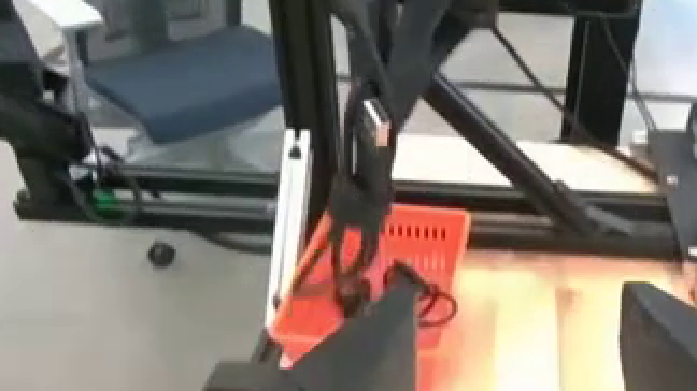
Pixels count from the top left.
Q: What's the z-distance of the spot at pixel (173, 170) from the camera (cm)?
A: 70.3 cm
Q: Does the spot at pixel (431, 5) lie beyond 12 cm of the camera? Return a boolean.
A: true
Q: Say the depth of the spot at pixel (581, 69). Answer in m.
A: 1.101 m
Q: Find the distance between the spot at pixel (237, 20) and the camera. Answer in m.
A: 2.200 m
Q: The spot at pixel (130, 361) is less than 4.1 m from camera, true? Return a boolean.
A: true
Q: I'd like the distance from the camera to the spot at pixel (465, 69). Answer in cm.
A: 281.9 cm
